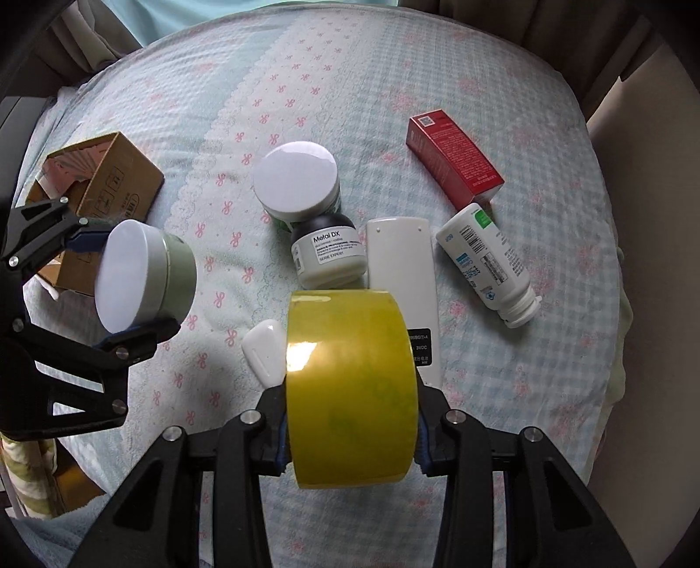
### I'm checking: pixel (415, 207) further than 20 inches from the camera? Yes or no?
No

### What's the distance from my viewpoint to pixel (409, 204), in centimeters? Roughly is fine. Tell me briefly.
Seen from the camera, pixel (409, 204) lies at a depth of 24 centimeters.

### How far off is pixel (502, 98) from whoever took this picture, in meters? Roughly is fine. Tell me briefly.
Measured from the camera, pixel (502, 98) is 0.26 meters away.

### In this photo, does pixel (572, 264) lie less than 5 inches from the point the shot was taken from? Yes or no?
No

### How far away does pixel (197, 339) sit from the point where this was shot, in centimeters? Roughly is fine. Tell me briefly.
The camera is separated from pixel (197, 339) by 23 centimeters.

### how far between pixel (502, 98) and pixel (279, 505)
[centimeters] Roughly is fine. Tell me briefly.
The estimated distance from pixel (279, 505) to pixel (502, 98) is 58 centimeters.

